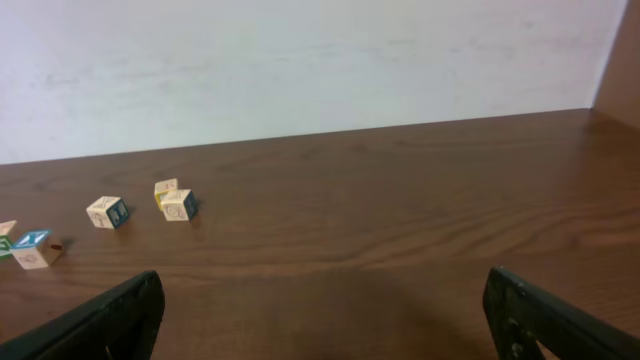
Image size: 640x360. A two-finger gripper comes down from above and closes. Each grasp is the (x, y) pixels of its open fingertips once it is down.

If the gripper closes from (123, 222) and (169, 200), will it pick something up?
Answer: No

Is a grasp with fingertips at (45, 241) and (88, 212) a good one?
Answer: No

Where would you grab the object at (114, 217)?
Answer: [[84, 228], [136, 206]]

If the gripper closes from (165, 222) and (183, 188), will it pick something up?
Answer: Yes

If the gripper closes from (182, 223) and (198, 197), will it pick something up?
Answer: Yes

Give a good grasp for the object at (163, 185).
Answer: [[148, 204], [203, 207]]

